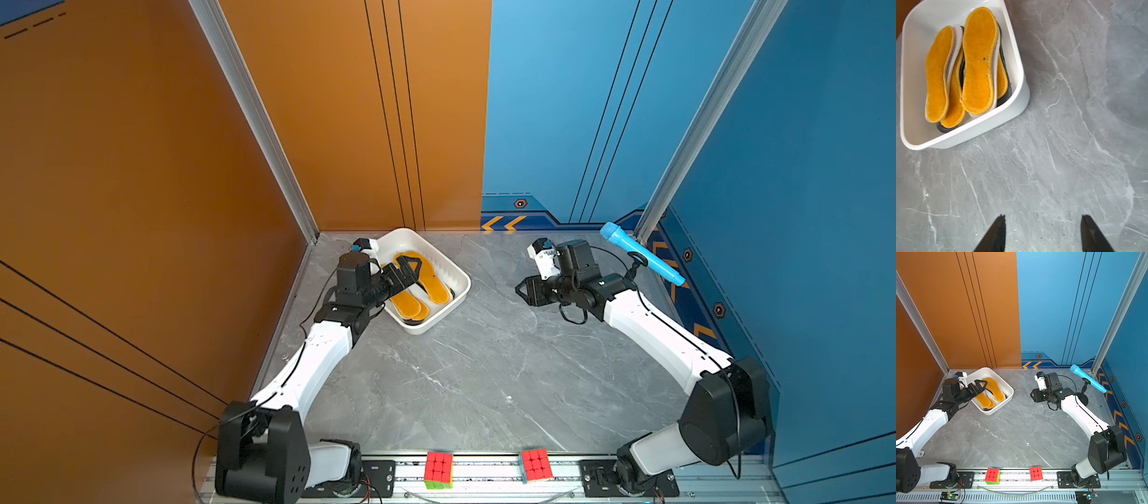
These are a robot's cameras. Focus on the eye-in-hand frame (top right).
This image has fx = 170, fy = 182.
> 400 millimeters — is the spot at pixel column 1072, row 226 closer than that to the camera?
Yes.
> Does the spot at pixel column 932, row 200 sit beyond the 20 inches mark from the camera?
No.
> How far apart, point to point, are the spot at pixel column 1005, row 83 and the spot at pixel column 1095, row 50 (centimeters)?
17.7 centimeters.
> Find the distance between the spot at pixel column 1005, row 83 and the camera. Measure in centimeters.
33.9 centimeters.
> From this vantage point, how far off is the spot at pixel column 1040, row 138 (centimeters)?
30.7 centimeters.
